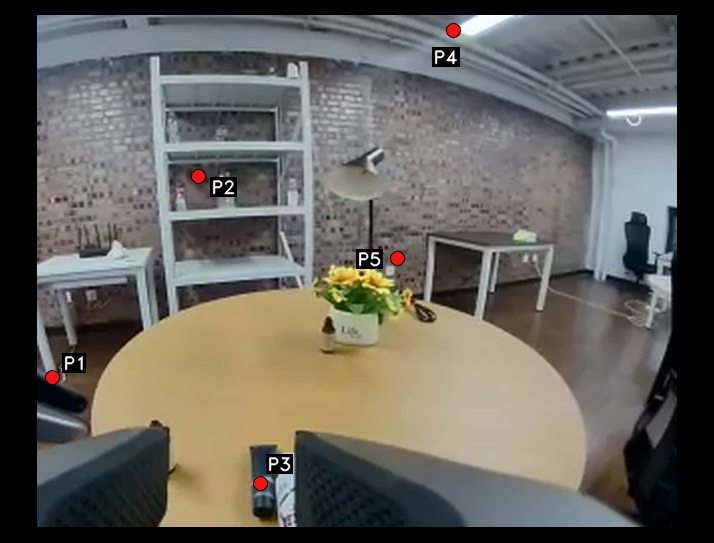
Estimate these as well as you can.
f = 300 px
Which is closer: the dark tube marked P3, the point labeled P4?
The dark tube marked P3.
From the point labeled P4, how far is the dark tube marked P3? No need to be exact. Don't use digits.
Three hundred fifty-one centimetres.
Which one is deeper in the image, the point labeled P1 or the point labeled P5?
The point labeled P5.
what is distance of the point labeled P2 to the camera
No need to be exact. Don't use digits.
Two hundred fifteen centimetres.
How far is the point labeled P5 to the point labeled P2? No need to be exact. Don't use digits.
Two hundred nine centimetres.
